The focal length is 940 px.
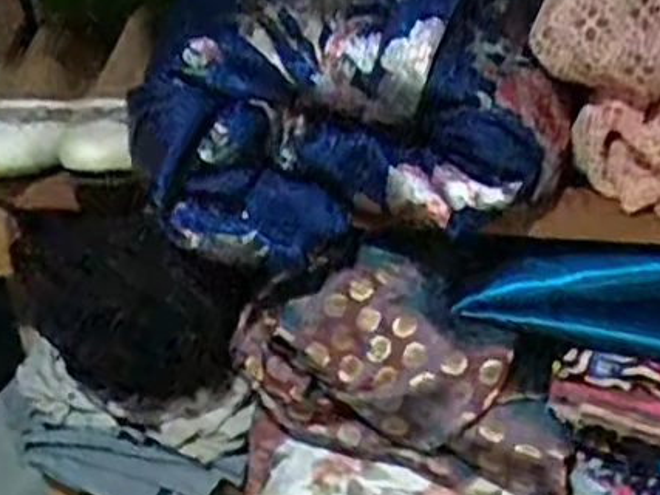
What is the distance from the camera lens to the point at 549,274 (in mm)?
621

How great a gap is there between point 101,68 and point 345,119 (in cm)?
24.9

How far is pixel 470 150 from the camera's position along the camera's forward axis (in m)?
0.55

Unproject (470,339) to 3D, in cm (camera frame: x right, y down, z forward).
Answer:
(9.1, 6.0, 61.2)

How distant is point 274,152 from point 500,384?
206 millimetres

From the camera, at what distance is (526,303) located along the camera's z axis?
0.62 metres

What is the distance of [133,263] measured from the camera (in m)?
0.68

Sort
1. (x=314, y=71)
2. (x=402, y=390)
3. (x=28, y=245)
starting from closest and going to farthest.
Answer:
(x=314, y=71) < (x=402, y=390) < (x=28, y=245)

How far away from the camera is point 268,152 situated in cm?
57.7

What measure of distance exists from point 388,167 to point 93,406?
33.4 centimetres

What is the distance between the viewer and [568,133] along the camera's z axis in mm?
586

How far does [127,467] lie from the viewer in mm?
739

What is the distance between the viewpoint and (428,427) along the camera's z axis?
608mm

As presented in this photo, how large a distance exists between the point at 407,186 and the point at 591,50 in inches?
5.42

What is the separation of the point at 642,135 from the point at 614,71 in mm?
43

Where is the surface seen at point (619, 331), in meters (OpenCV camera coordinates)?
(0.185, 0.054, 0.604)

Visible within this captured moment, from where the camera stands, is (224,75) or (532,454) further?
(532,454)

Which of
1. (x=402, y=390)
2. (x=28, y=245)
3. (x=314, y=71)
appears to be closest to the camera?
(x=314, y=71)

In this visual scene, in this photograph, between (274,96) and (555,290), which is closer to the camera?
(274,96)

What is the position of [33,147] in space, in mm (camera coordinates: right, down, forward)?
(-209, -70, 658)

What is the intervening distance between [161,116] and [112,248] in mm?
156

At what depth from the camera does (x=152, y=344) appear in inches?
27.88

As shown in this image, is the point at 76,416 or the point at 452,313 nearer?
the point at 452,313
